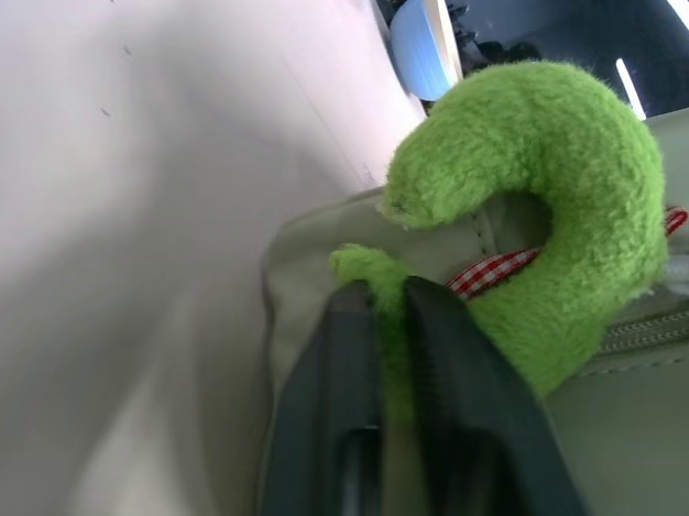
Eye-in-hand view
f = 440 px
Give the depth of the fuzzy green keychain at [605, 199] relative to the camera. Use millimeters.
Around 84 millimeters.
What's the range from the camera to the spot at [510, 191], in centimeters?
About 10.4 centimeters.
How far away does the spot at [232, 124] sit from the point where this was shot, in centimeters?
Around 15.4 centimeters.
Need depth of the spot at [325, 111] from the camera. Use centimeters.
Approximately 24.9 centimeters.
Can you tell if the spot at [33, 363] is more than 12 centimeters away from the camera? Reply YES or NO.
NO
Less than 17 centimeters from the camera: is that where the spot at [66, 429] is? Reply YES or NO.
YES
